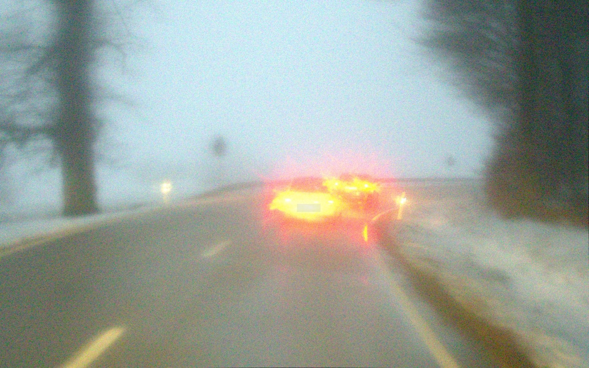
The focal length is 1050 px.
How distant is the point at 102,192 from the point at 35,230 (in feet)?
53.1

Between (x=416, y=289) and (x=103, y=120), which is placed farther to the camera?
(x=103, y=120)

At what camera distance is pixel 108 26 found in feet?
125

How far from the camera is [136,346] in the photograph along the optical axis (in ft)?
29.8

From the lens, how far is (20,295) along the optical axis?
1235 cm

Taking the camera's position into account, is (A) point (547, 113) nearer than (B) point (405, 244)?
No

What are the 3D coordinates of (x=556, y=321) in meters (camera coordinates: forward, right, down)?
(12.61, 3.17, 1.69)

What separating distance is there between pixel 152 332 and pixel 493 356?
3151 mm

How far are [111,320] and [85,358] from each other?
222 centimetres

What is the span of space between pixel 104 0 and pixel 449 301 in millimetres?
27443

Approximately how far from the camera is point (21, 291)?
1257 cm

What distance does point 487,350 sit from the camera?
9.49 meters

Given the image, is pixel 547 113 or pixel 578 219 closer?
pixel 578 219

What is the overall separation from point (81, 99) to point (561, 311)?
86.8ft

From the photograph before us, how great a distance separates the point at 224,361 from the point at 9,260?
852cm

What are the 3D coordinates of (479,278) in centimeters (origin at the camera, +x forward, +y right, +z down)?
(1587, 282, 148)

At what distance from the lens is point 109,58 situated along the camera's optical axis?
124 ft

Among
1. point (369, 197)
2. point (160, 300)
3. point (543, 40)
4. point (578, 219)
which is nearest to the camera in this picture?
point (160, 300)

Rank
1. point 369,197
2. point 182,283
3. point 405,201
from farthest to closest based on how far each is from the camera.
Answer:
point 369,197 > point 405,201 > point 182,283

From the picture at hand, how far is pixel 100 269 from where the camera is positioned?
1559 centimetres

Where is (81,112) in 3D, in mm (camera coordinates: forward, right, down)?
(37221, -7474, -2374)

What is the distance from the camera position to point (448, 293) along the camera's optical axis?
1358 cm

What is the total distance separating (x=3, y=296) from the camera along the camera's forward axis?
1205 centimetres
